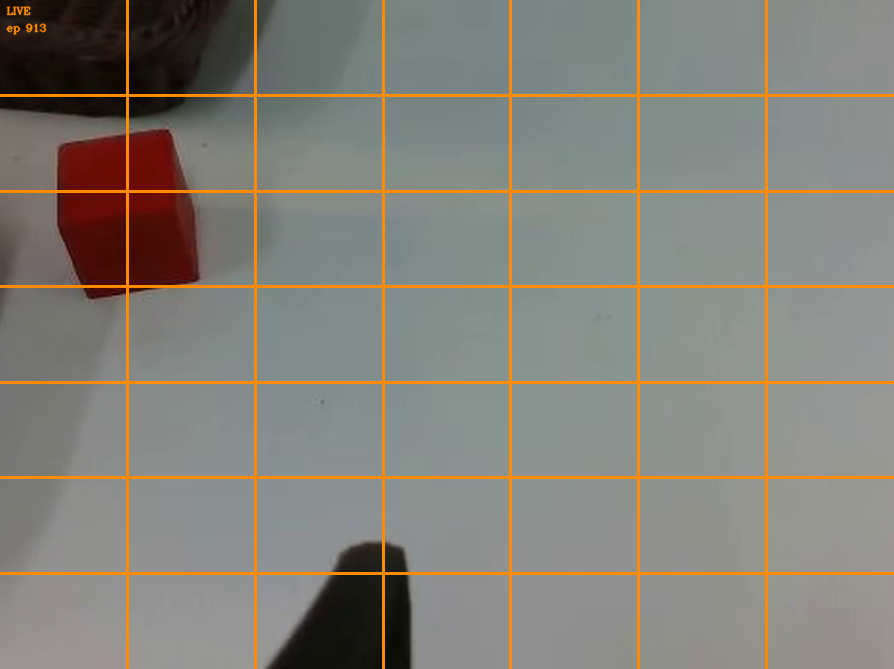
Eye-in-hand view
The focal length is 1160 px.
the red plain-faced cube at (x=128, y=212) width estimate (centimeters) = 5.6
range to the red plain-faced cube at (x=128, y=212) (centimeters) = 46.9
